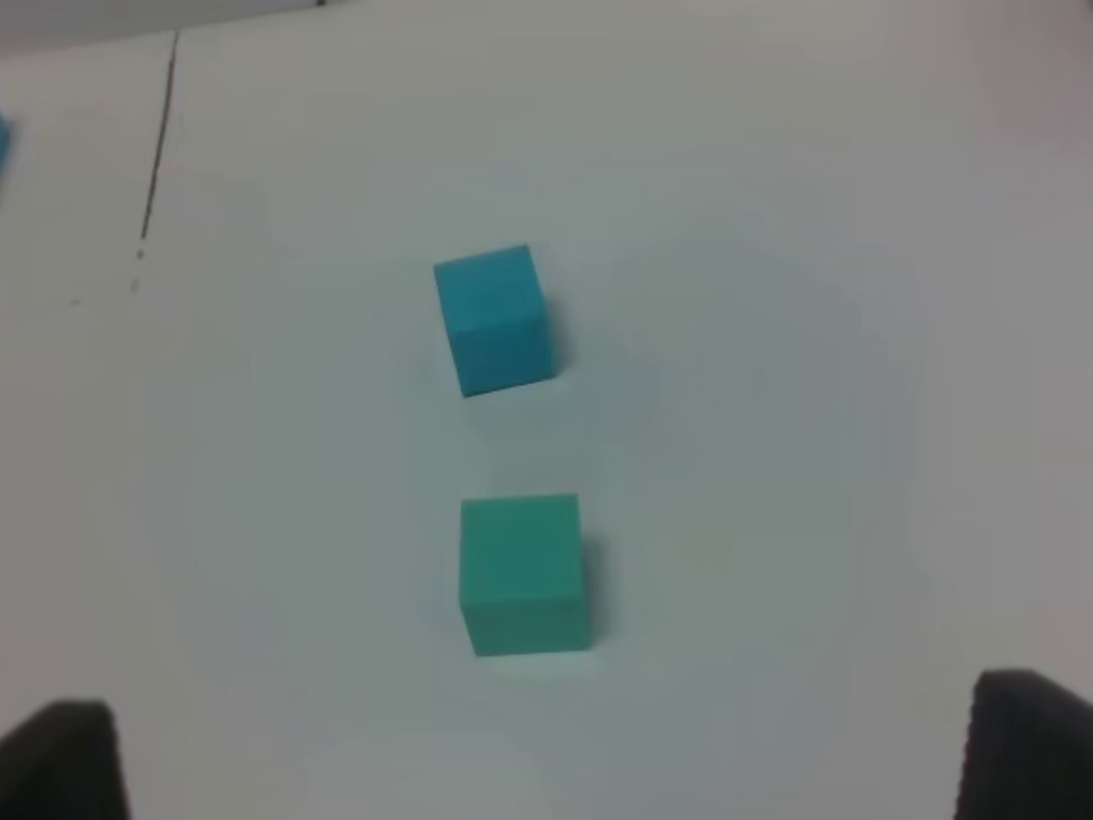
### Do you know how wide the teal-green cube seen at [527, 574] is (centimeters)? No need to be exact. Tell me briefly.
That'd be about 4 cm.

### Based on this photo, what's the distance between the teal-green cube seen at [527, 574] and the blue cube seen at [491, 316] (centimeters)? No need to be exact. Tell me briefly.
12 cm or so.

